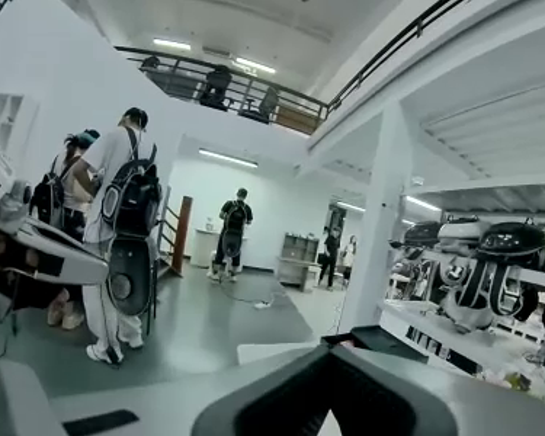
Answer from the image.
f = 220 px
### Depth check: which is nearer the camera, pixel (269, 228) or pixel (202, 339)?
pixel (202, 339)

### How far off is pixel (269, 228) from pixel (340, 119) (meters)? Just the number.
3.10

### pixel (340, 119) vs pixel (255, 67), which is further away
pixel (255, 67)

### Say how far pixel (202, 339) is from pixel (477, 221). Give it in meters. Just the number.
2.34

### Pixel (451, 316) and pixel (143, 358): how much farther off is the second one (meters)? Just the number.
0.57

